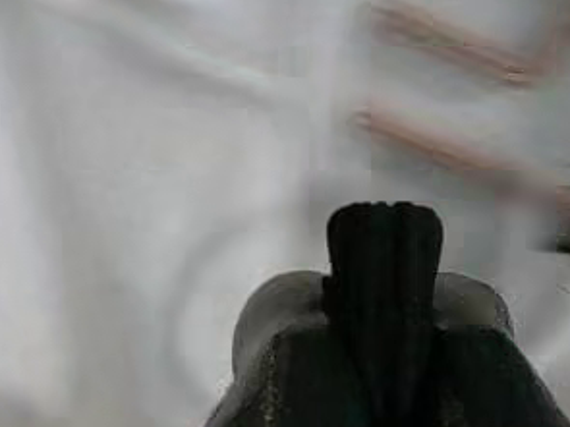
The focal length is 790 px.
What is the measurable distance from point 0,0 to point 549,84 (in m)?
0.19

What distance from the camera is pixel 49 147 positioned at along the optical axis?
308 millimetres

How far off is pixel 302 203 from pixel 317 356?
0.22m

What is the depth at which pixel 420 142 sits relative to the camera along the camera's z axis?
10.86 inches

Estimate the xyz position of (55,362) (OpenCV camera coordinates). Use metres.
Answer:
(-0.106, 0.069, 0.365)

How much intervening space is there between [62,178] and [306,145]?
0.332 feet

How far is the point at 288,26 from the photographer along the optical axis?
25.7 cm

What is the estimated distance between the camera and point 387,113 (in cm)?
27.2

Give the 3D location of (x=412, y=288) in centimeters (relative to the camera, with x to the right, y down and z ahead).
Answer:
(1.2, 0.7, 7.4)

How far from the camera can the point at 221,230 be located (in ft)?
0.99

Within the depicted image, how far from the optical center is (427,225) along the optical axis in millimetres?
80

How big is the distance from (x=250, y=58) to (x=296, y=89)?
0.061ft

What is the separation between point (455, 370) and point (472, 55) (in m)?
0.20

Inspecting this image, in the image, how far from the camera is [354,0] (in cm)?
25.2

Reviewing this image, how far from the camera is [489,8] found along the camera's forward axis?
0.814 feet

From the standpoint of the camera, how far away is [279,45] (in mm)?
261

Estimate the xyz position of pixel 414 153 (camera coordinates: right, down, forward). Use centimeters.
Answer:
(4.6, -2.1, 27.8)

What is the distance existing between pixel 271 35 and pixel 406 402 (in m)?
0.20
